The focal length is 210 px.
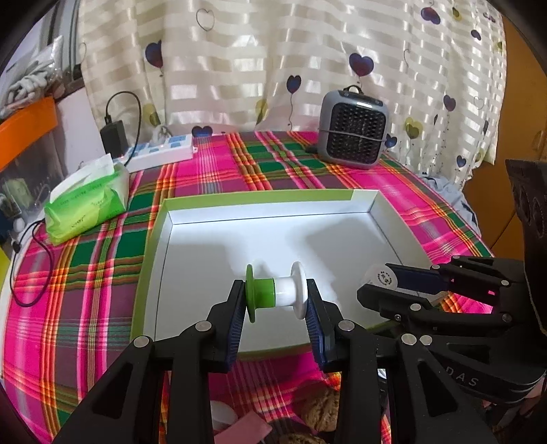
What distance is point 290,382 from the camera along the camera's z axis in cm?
11.5

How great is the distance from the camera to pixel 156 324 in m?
0.132

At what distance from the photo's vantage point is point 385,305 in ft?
0.371

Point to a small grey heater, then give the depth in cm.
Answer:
(354,134), 29.5 cm

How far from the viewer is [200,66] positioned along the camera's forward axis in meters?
0.284

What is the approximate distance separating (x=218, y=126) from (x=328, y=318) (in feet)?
1.462

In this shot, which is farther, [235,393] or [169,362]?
[235,393]

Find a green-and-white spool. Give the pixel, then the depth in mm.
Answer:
[275,292], 104 mm

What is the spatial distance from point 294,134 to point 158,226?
1.264ft

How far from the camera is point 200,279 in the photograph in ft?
0.548

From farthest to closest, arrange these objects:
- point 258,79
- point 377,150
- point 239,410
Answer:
1. point 258,79
2. point 377,150
3. point 239,410

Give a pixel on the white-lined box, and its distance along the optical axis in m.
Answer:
[390, 218], 0.208 m

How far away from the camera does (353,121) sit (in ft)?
0.932

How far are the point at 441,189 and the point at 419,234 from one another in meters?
0.405

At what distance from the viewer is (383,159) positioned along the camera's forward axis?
40.5cm

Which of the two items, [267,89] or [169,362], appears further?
[267,89]

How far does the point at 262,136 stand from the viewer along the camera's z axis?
1.389 ft

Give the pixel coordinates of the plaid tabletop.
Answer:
[84,273]

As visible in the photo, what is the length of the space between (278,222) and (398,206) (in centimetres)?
18.7

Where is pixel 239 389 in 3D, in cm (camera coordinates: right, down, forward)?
(-2.2, 10.4, 10.9)

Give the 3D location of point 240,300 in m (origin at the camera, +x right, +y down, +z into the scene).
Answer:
(-0.016, 0.033, 0.099)
